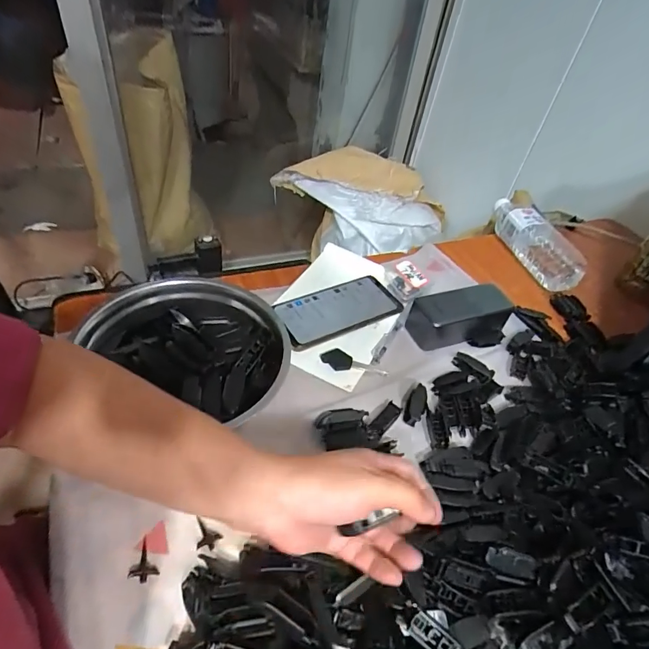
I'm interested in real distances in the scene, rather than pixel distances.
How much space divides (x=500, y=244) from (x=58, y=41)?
1053 mm

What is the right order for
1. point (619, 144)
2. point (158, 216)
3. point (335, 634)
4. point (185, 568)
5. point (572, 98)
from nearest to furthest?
point (335, 634) → point (185, 568) → point (572, 98) → point (619, 144) → point (158, 216)

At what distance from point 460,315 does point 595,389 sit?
0.538ft

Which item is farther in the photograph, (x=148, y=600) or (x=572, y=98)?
(x=572, y=98)

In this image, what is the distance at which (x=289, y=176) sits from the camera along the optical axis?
46.36 inches

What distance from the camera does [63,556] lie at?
33.1 centimetres

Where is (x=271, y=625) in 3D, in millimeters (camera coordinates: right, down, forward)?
(-36, 206, 289)

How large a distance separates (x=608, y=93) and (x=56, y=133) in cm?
233.0

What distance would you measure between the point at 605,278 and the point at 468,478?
501 millimetres

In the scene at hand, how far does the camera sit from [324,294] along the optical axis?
0.56 metres

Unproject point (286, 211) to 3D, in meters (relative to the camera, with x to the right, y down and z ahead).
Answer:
(-0.149, -0.450, 1.680)

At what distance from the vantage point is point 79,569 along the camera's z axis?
0.33 metres

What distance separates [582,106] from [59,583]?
1254 millimetres

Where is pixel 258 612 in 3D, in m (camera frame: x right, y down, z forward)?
(-0.045, 0.196, 0.288)

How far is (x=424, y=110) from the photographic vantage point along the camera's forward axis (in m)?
1.20

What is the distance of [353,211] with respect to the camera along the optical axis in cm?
116.9

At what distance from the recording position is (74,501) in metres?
0.35

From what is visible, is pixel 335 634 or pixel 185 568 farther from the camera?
pixel 185 568

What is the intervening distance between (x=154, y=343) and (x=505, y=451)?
1.209 ft

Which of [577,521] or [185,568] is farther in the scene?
[577,521]

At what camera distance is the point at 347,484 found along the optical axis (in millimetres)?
260

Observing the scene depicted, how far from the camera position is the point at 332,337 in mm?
511

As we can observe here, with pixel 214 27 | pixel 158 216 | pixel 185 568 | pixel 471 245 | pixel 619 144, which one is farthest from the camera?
pixel 214 27
